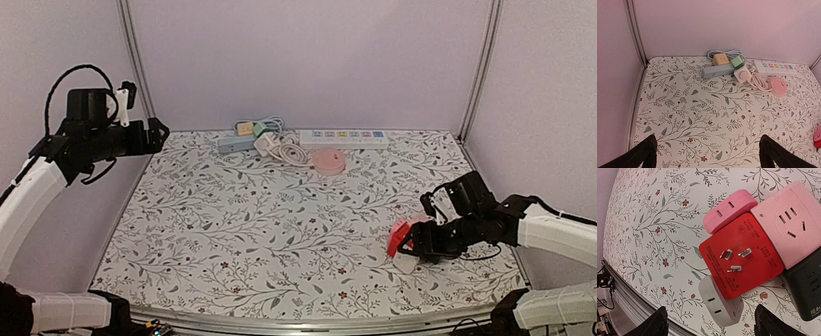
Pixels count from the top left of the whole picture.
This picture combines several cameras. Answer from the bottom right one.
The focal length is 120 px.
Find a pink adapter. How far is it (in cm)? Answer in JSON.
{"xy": [728, 212], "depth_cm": 9.6}
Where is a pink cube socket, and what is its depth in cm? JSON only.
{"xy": [791, 224], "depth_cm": 7.7}
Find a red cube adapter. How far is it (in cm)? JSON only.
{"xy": [741, 260], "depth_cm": 9.8}
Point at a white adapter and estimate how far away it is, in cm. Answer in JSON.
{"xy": [721, 302], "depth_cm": 9.7}
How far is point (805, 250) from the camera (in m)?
0.073
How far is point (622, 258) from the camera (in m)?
0.347
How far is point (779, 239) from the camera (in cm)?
8.2
